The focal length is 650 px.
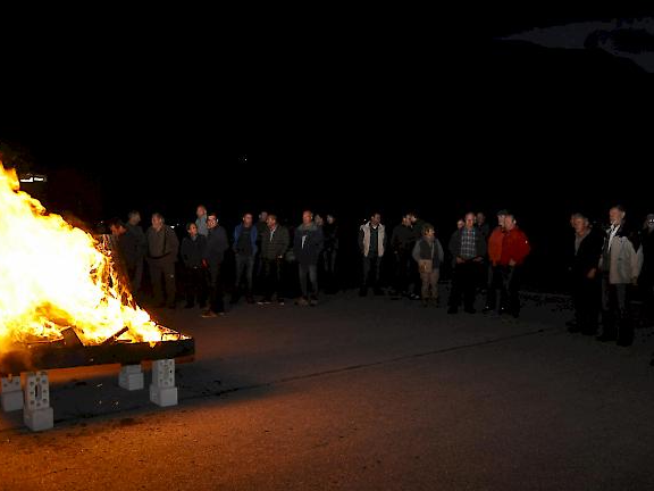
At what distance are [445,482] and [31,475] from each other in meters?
3.09

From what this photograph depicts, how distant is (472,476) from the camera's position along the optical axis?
4.83 metres

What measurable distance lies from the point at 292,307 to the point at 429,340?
4.45 metres

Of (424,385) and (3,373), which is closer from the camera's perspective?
(3,373)

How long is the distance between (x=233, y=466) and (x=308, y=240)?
9726mm

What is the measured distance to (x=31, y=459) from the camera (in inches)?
206

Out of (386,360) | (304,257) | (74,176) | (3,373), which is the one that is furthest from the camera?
(74,176)

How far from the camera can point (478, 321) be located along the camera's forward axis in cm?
1243

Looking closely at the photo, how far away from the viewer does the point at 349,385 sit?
7.63 meters

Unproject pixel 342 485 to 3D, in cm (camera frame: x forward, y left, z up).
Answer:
(466, -11, -173)

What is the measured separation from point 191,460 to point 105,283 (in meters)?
3.42

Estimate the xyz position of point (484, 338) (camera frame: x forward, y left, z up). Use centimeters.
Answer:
(1072, -261, -154)

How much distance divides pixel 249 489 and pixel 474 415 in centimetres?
274

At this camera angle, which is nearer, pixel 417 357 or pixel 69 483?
pixel 69 483

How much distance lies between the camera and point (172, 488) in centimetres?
461

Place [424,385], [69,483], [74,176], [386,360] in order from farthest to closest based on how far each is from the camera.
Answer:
1. [74,176]
2. [386,360]
3. [424,385]
4. [69,483]

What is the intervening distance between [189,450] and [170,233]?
9154mm

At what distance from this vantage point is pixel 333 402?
22.6 ft

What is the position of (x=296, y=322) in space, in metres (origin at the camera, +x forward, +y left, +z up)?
(12.30, 0.57, -1.46)

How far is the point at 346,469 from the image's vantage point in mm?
4975

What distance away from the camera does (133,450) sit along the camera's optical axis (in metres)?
5.42

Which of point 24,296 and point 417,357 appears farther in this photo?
point 417,357

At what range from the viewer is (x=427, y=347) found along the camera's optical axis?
997 cm
